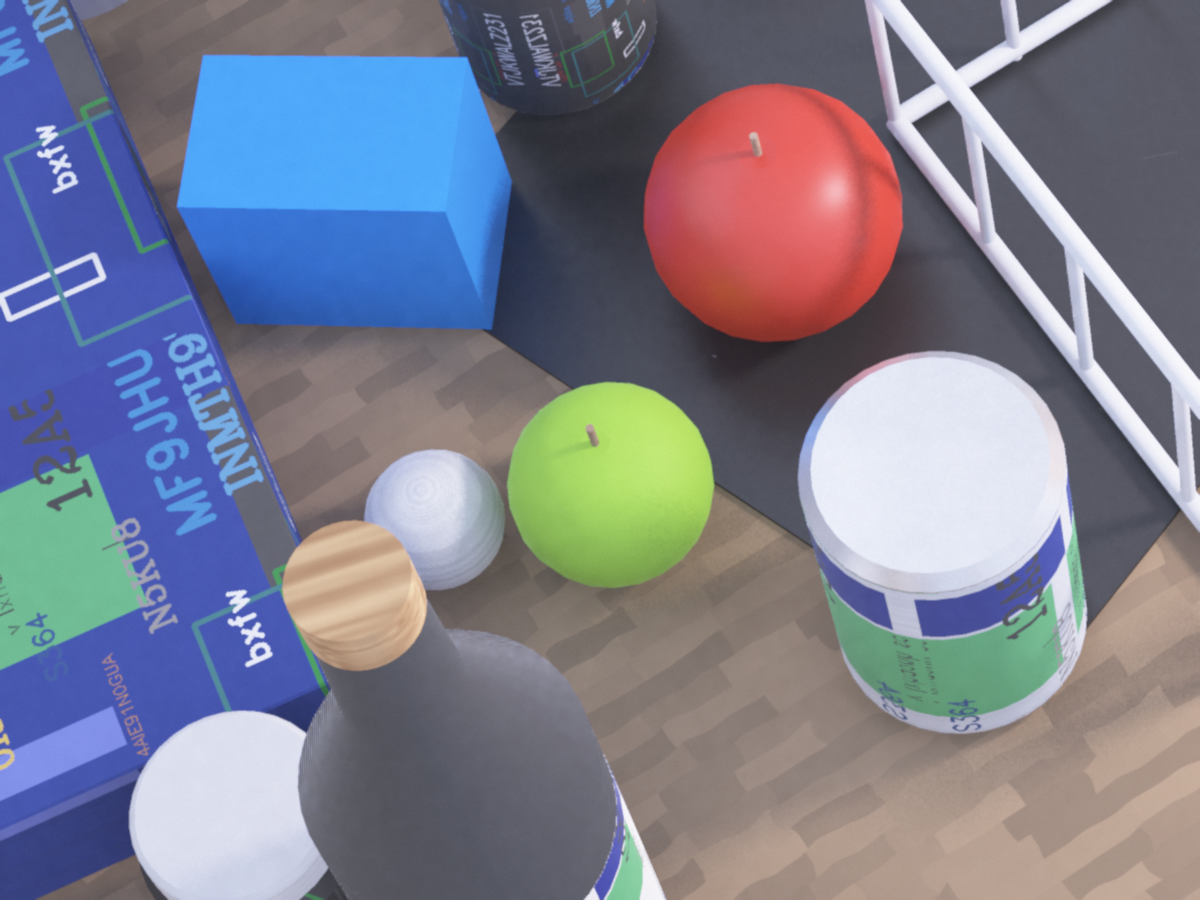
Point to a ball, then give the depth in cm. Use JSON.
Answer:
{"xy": [440, 515], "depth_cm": 123.5}

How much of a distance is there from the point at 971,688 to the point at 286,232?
0.255m

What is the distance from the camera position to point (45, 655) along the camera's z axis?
1221 millimetres

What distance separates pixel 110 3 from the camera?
1.382 metres

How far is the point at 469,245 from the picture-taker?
127.1 centimetres

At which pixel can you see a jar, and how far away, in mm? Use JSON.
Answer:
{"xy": [227, 815], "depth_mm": 1140}

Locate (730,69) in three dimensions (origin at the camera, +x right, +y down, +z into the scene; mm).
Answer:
(42, -123, 1333)

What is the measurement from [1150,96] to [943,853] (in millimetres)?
260

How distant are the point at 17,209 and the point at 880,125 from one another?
274 mm

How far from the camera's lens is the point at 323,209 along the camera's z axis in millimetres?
1245

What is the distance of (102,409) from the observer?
1.255m

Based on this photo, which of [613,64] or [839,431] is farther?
[613,64]

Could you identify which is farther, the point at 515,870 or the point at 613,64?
the point at 613,64

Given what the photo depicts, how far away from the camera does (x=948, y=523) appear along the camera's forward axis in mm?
1129

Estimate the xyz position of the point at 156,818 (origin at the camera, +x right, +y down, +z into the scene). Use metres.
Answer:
(-0.123, 0.102, 1.143)

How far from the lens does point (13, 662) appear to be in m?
1.222

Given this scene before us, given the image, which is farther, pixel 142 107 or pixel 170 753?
pixel 142 107

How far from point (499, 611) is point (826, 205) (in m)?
0.160

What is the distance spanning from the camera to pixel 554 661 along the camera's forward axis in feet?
4.111
